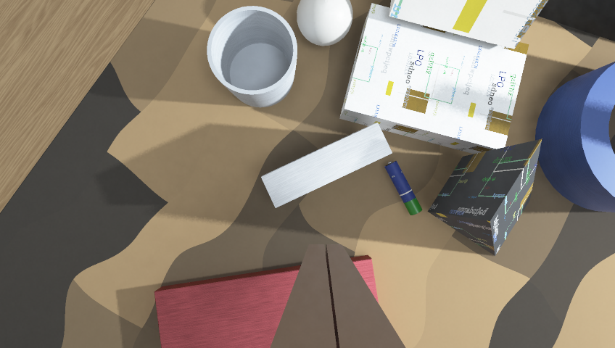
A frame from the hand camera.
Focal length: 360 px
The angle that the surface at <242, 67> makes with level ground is 0 degrees.
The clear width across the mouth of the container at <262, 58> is 5.5 cm.
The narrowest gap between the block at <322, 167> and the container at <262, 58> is 5.0 cm.
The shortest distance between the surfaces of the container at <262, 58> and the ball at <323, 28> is 1.4 cm.
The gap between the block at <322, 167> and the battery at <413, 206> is 0.9 cm.
